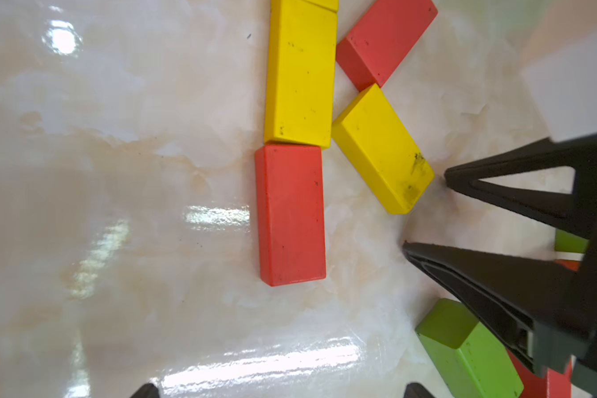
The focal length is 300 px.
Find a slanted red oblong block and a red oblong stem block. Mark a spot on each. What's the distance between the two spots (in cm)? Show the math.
Slanted red oblong block: pixel (386, 25), depth ~ 15.3 cm
Red oblong stem block: pixel (291, 214), depth ~ 13.6 cm
Gap in the image plane ~ 10.5 cm
Depth gap = 15.3 - 13.6 = 1.7 cm
Total distance = sqrt(gap in the image plane**2 + depth gap**2) = sqrt(10.5**2 + 1.7**2) = 10.6 cm
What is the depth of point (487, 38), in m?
0.201
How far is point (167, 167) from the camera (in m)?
0.128
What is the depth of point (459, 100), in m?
0.193
